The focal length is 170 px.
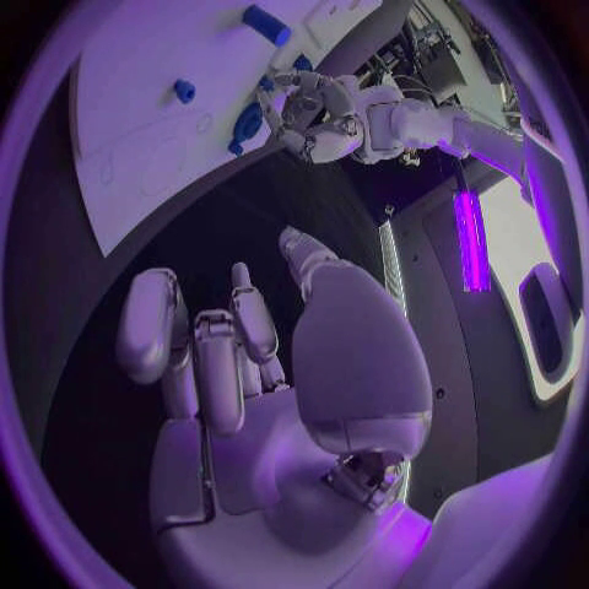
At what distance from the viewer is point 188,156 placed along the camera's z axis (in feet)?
0.567

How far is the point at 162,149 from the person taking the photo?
124mm
